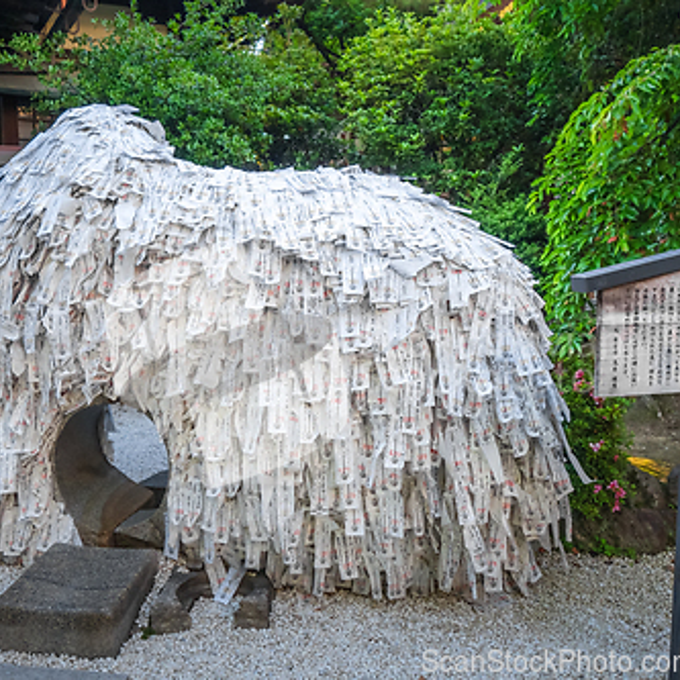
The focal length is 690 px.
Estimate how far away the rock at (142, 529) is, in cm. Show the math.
Opposite edges: (113, 532), (164, 532)
Physical size: about 34.6 cm
Size in the image = 164 - 113 = 51 px
Depth = focal length * physical size / size in the image = 690 * 34.6 / 51 = 468.1 cm
